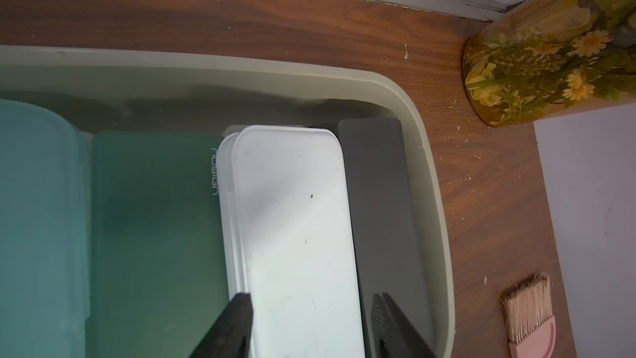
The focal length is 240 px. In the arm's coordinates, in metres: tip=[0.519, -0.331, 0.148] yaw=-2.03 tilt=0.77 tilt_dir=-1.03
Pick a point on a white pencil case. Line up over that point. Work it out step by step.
White pencil case: pixel (292, 207)
Where the gripper would land: (268, 260)
Error right in the image: about 0.016 m
Error up in the image: about 0.028 m
Image right, in the arm's axes = (cos(yaw), sin(yaw)) = (cos(-2.03), sin(-2.03)) = (-0.443, -0.896)
Image up, in the arm's axes = (-sin(yaw), cos(yaw)) = (0.896, -0.443)
Move = error right * image right + error up * image up = 0.016 * (-0.443, -0.896) + 0.028 * (0.896, -0.443) = (0.018, -0.027) m
Target = tip + move = (0.519, -0.331) + (0.018, -0.027) = (0.537, -0.358) m
Length of the move = sqrt(0.018^2 + (-0.027)^2) = 0.032 m
Lined up before moving (within 0.02 m)? 0.032 >= 0.02, so no
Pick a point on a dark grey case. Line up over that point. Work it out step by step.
Dark grey case: pixel (377, 189)
Where the gripper would land: (268, 260)
Error right in the image: about 0.092 m
Error up in the image: about 0.040 m
Image right, in the arm's axes = (cos(yaw), sin(yaw)) = (cos(-2.03), sin(-2.03)) = (-0.443, -0.896)
Image up, in the arm's axes = (-sin(yaw), cos(yaw)) = (0.896, -0.443)
Move = error right * image right + error up * image up = 0.092 * (-0.443, -0.896) + 0.040 * (0.896, -0.443) = (-0.005, -0.100) m
Target = tip + move = (0.519, -0.331) + (-0.005, -0.100) = (0.514, -0.431) m
Length of the move = sqrt((-0.005)^2 + (-0.100)^2) = 0.100 m
Lined up before moving (within 0.02 m)? 0.100 >= 0.02, so no
